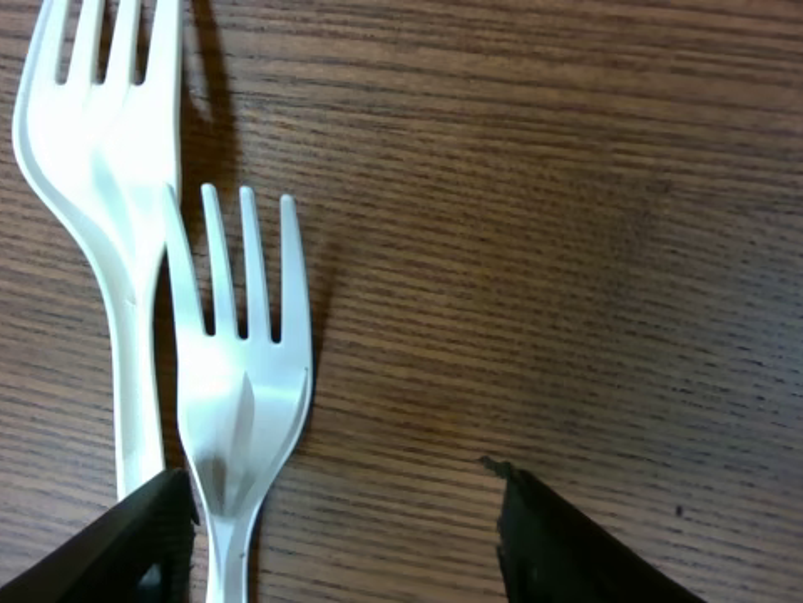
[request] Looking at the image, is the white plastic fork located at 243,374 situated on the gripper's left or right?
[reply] left
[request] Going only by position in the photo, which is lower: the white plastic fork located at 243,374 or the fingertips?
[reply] the fingertips
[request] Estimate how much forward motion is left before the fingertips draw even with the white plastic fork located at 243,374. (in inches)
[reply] 0.7 inches
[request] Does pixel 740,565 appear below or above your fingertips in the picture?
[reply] below
